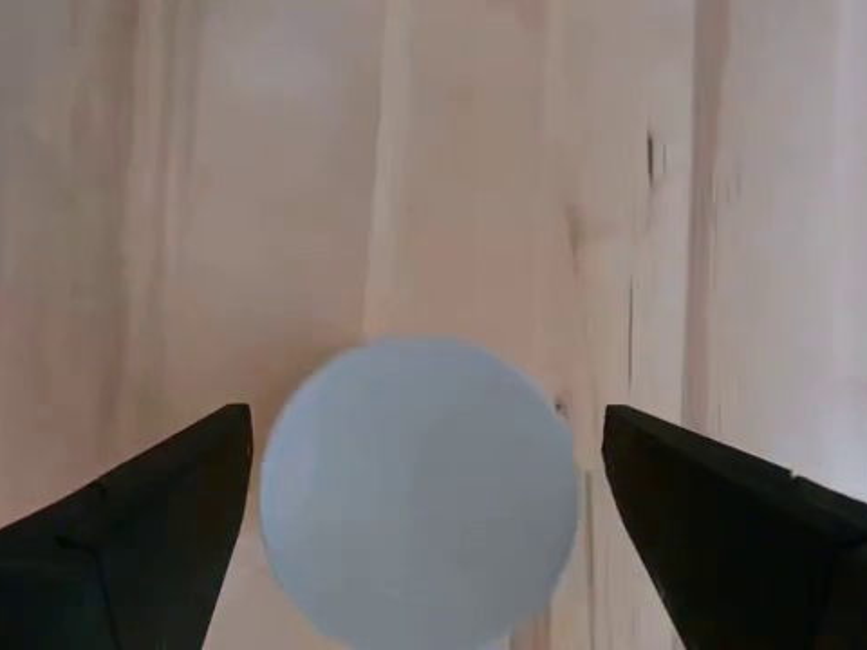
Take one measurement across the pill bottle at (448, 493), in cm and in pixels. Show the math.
True size: about 4.4 cm
Opposite edges: (259, 493), (578, 493)
Size in the image = 578 - 259 = 319 px
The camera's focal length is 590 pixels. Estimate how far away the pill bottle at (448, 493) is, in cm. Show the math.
Depth = focal length * true size / size in the image = 590 * 4.4 / 319 = 8.1 cm
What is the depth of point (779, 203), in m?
0.164
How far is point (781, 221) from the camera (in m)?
0.164
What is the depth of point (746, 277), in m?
0.162
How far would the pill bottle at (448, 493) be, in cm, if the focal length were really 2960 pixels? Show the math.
Depth = focal length * true size / size in the image = 2960 * 4.4 / 319 = 40.8 cm
